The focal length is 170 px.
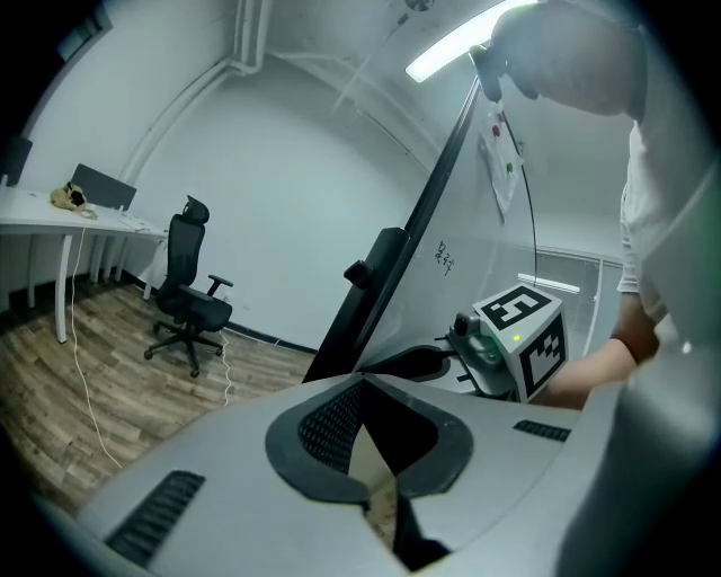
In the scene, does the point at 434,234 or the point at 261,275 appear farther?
the point at 261,275

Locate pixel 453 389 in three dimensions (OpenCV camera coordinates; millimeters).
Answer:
(71, 75, 110)

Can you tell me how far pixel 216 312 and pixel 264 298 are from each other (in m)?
0.80

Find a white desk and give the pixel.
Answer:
(68, 220)

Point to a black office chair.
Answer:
[186,293]

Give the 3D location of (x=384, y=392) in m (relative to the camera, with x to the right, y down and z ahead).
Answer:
(0.013, 0.054, 0.081)

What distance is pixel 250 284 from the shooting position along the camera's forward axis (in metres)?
1.79

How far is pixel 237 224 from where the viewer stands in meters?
1.55

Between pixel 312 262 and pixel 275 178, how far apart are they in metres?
1.08

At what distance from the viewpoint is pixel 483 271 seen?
0.30 meters

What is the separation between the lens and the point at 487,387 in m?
0.10

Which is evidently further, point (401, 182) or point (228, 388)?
point (401, 182)

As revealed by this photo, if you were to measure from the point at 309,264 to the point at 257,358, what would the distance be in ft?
4.11

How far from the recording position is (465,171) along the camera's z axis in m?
0.20

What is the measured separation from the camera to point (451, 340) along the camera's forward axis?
0.548 ft

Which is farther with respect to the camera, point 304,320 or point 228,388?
point 304,320

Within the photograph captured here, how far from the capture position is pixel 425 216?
0.18 metres

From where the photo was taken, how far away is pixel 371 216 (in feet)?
7.44

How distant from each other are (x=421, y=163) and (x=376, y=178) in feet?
2.87
